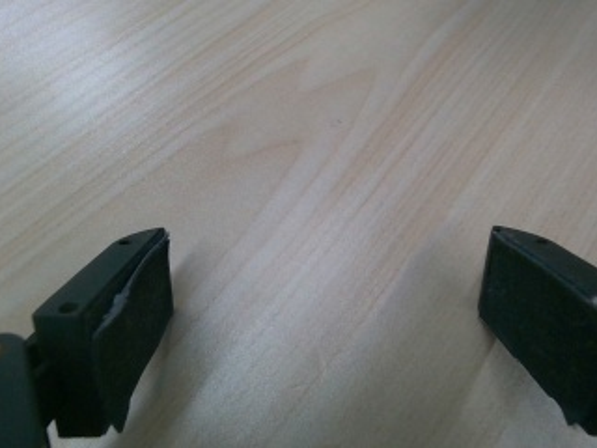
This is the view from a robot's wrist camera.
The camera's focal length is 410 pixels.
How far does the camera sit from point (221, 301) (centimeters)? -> The depth is 10.4 centimeters.
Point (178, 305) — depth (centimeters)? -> I'd estimate 10.3 centimeters.
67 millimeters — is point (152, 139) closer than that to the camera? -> no
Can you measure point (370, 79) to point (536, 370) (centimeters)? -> Straight line: 10.4 centimeters.
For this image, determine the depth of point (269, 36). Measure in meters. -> Around 0.151 meters.
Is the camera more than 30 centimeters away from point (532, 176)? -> no
